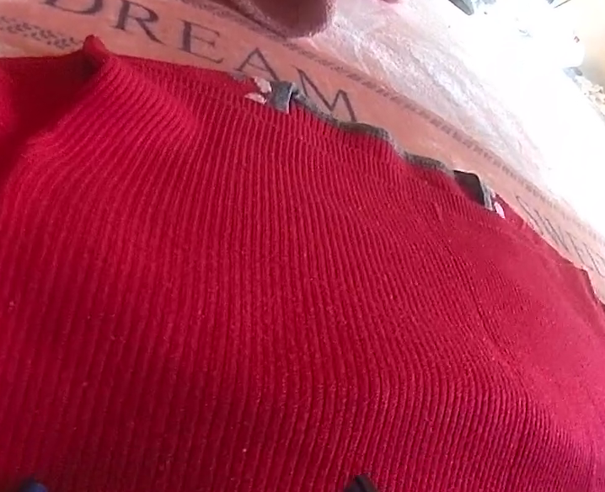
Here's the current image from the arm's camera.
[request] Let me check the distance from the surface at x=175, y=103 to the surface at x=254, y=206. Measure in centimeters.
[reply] approx. 6.4cm
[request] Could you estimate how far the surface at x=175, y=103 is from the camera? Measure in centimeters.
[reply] approx. 22.0cm
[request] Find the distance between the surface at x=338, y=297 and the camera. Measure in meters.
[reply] approx. 0.182m
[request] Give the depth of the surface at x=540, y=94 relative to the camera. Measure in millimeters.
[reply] approx. 951mm
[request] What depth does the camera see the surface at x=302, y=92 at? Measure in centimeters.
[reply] approx. 31.6cm
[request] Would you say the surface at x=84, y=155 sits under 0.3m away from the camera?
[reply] yes
